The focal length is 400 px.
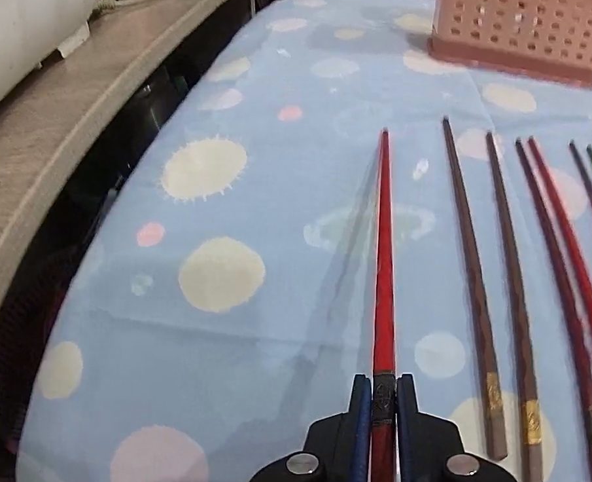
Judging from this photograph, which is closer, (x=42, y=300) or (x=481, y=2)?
(x=481, y=2)

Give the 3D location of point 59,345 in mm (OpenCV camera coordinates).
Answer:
(-139, 53, 196)

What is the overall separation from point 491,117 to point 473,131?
0.029 meters

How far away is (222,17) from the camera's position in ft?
1.891

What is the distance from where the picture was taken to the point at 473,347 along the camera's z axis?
0.170 m

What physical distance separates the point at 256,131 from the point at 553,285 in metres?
0.224

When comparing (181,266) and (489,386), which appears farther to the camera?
(181,266)

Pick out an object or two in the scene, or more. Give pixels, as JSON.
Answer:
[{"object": "red chopstick", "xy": [383, 262]}]

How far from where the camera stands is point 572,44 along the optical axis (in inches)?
11.43

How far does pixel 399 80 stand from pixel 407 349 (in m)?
0.243

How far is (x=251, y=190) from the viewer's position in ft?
0.821

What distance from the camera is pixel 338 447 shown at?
7.9 centimetres

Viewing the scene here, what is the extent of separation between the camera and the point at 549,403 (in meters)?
0.146

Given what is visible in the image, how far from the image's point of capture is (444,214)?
0.222m

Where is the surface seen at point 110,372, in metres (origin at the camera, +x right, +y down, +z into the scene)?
(-0.098, 0.063, 0.183)

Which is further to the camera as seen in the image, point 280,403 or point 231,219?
point 231,219

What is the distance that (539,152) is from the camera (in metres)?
0.249

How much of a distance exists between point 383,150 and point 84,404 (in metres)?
0.232
